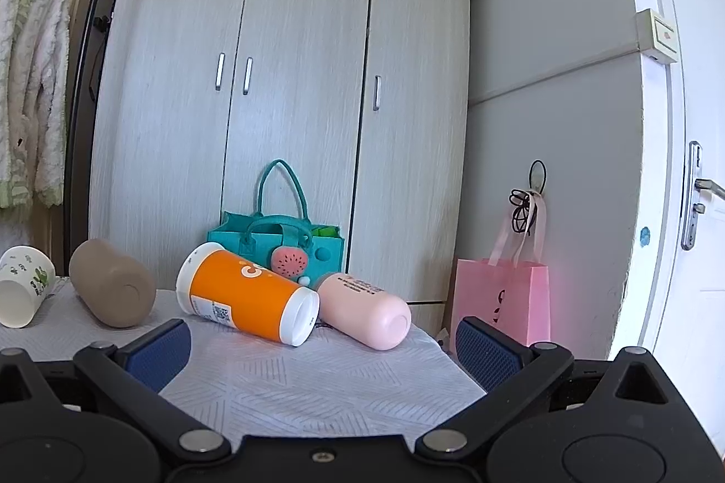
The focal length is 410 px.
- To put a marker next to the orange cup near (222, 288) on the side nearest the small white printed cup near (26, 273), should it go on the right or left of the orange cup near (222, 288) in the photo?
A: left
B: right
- A
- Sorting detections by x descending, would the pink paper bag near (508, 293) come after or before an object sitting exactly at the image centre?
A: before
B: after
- A
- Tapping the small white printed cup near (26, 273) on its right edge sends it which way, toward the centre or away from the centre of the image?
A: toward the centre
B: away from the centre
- B
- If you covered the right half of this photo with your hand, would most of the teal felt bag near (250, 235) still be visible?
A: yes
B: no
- A
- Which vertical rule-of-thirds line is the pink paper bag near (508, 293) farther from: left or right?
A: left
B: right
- A
